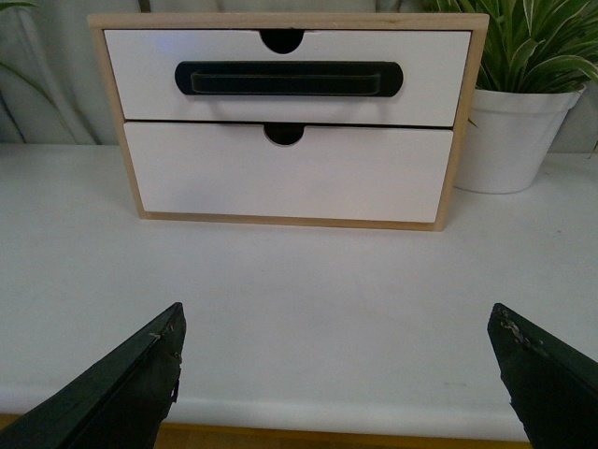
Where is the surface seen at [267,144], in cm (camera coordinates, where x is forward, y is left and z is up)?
(37.1, 3.2, 8.4)

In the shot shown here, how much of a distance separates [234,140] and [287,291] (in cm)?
15.9

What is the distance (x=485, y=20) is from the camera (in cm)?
30.1

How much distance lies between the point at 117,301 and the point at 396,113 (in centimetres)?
30.3

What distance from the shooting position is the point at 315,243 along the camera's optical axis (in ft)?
1.304

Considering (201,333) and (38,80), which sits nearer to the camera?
(201,333)

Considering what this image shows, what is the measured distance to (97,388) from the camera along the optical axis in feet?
0.224

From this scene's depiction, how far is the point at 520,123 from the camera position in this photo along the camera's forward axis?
428 millimetres

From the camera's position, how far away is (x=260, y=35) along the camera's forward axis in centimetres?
32.0

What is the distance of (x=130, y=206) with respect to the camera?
1.556 feet

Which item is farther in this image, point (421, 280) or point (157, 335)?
point (421, 280)

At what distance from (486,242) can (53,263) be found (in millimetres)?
452

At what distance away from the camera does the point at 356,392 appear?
246 millimetres

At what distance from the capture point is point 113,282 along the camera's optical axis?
0.346 meters

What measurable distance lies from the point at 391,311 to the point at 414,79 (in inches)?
8.01

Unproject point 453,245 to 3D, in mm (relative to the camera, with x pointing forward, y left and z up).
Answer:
(396, -164, -18)

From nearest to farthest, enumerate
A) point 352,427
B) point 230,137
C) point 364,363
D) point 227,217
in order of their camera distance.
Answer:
point 352,427 < point 364,363 < point 230,137 < point 227,217
